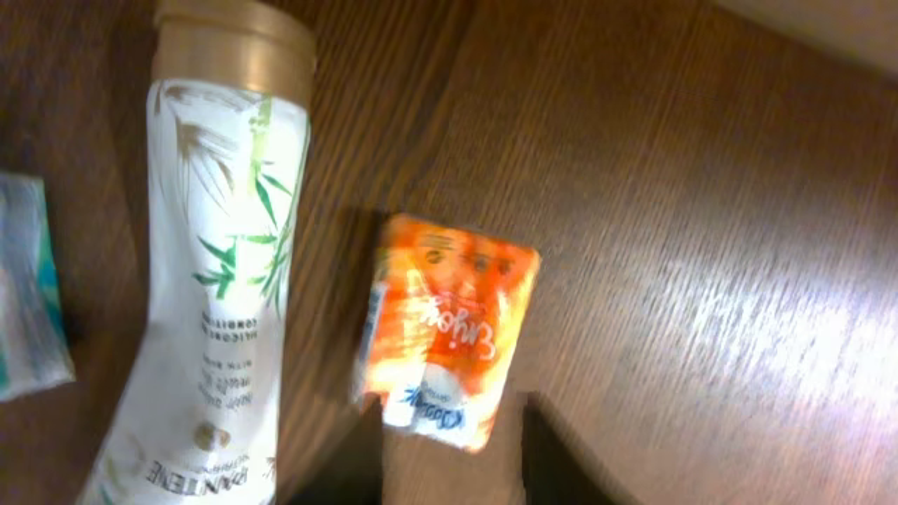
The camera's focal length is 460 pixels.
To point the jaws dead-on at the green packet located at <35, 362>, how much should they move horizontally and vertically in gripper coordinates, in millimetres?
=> 144 mm left; 31 mm down
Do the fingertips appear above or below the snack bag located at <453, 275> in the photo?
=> below
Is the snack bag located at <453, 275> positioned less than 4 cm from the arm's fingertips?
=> nope
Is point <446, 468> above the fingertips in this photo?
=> nope
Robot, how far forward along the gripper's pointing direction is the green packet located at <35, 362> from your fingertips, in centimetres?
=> roughly 5.5 cm
